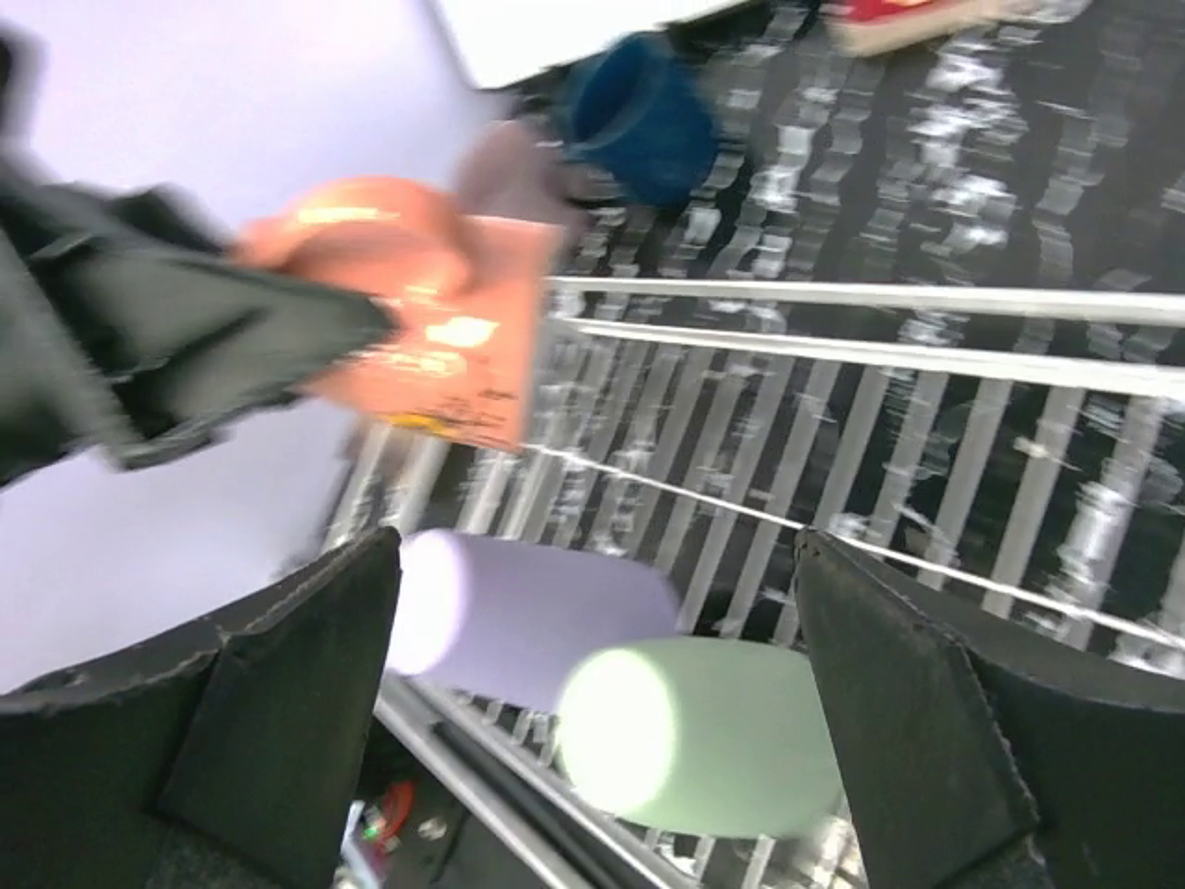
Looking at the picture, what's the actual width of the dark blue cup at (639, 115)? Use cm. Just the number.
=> 9.6
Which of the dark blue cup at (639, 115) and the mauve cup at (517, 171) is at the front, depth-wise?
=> dark blue cup
